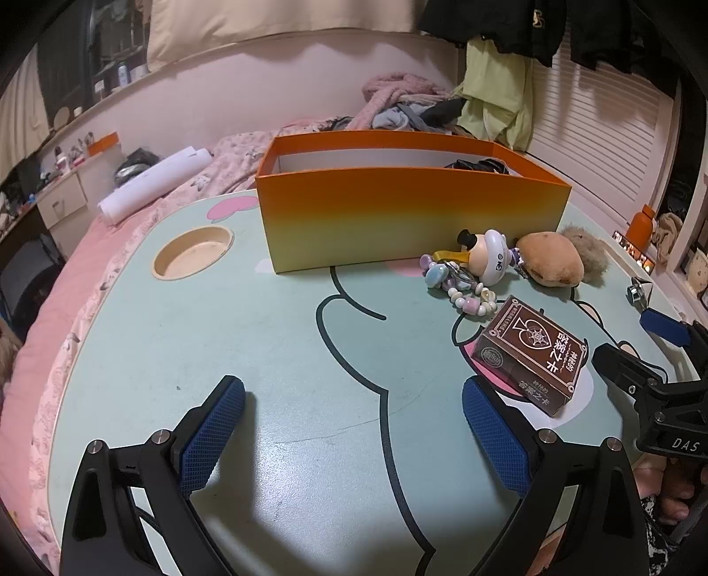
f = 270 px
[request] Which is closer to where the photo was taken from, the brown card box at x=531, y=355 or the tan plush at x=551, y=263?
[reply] The brown card box
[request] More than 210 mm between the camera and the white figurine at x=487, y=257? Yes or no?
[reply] No
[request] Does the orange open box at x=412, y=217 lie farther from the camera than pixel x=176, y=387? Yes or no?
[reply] Yes
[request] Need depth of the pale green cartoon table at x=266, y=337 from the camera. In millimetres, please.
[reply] 139 mm
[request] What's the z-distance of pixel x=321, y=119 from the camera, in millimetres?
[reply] 1119 mm
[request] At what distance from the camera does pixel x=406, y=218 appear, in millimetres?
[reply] 158 mm
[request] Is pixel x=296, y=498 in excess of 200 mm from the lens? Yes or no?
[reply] No
